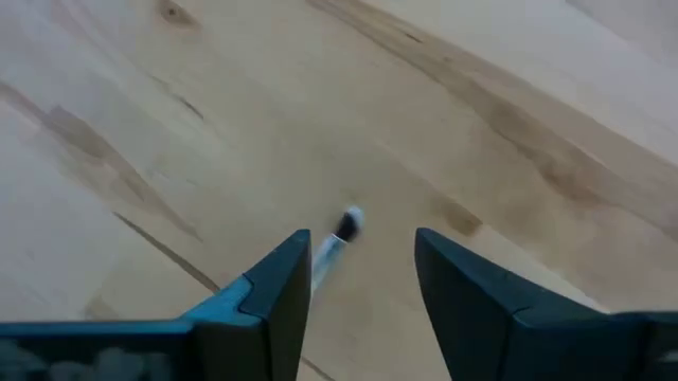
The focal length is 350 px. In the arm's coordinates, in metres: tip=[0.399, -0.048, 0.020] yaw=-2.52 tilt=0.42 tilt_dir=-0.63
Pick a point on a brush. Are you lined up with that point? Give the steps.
Brush: at (338, 238)
Where the gripper would land: (373, 237)
Offset right in the image ≈ -0.013 m
Offset up in the image ≈ -0.001 m
Image right, in the arm's axes = (cos(yaw), sin(yaw)) = (cos(-2.52), sin(-2.52)) = (-0.813, -0.582)
Image up, in the arm's axes = (-sin(yaw), cos(yaw)) = (0.582, -0.813)
Move = offset right · image right + offset up · image up = -0.013 · (-0.813, -0.582) + (-0.001) · (0.582, -0.813) = (0.010, 0.008) m
Goal = tip + move = (0.399, -0.048) + (0.010, 0.008) = (0.409, -0.040) m
Distance to move = √(0.010² + 0.008²) = 0.013 m
Lined up (within 0.02 m)? 0.013 < 0.02, so yes
